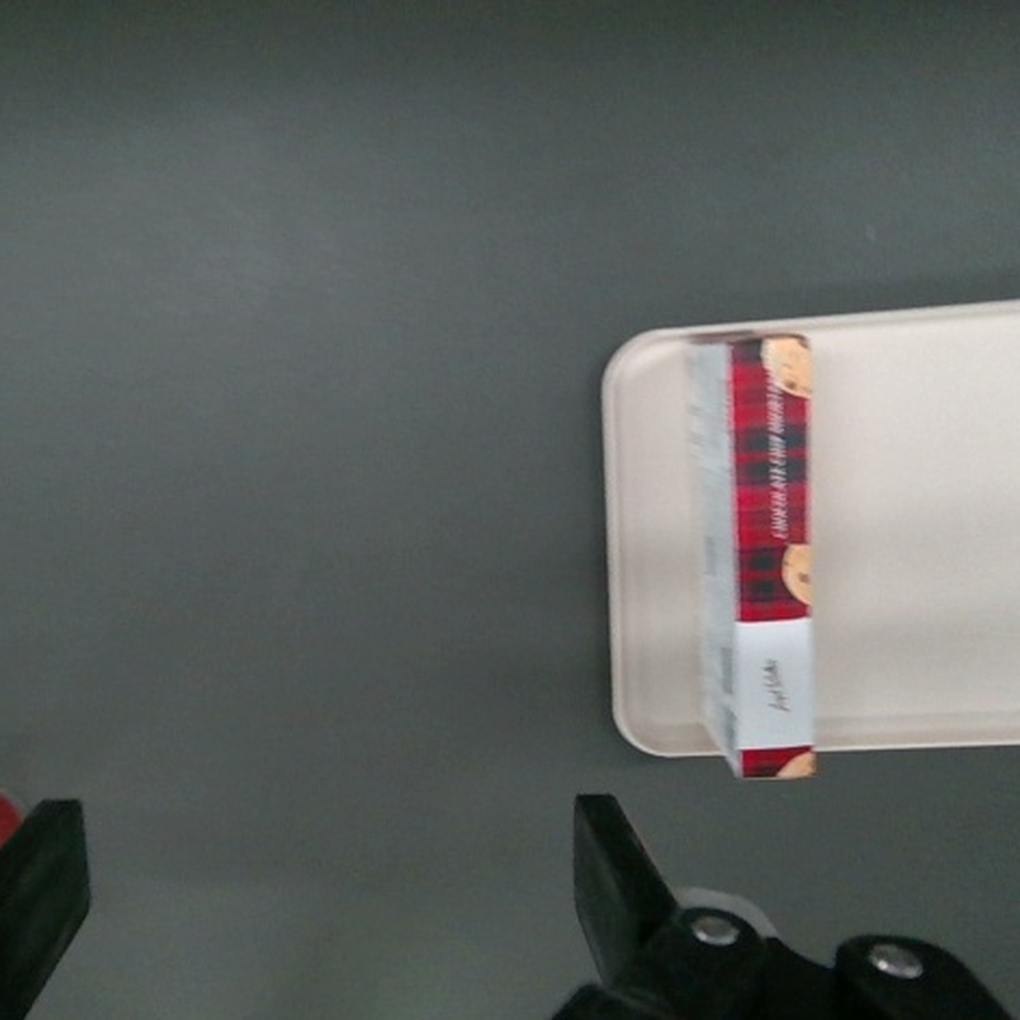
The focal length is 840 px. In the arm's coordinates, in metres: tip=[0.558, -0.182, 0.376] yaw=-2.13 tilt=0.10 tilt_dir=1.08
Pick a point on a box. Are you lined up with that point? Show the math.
Box: pixel (752, 384)
Where the gripper would land: (421, 513)
Offset right in the image ≈ 0.165 m
Offset up in the image ≈ 0.079 m
Image right, in the arm's axes = (cos(yaw), sin(yaw)) = (cos(-2.13), sin(-2.13)) = (-0.531, -0.848)
Image up, in the arm's axes = (-sin(yaw), cos(yaw)) = (0.848, -0.531)
Move = offset right × image right + offset up × image up = 0.165 × (-0.531, -0.848) + 0.079 × (0.848, -0.531) = (-0.021, -0.182) m
Goal = tip + move = (0.558, -0.182) + (-0.021, -0.182) = (0.537, -0.364) m
Length of the move = √((-0.021)² + (-0.182)²) = 0.183 m
Lined up (within 0.02 m)? 0.183 ≥ 0.02, so no
